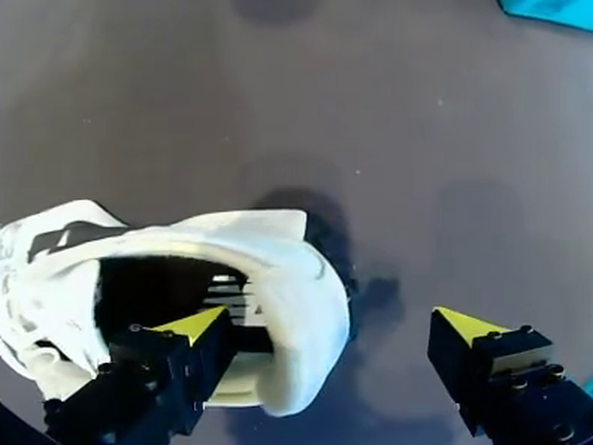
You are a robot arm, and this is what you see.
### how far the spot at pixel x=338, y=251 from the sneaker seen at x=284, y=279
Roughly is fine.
10 centimetres

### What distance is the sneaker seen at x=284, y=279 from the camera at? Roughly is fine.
10 centimetres

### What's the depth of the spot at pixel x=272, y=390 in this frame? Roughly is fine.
9 centimetres

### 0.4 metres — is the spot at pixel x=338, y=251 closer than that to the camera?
yes

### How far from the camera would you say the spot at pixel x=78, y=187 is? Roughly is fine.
20 centimetres

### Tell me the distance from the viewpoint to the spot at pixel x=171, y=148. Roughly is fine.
20 centimetres

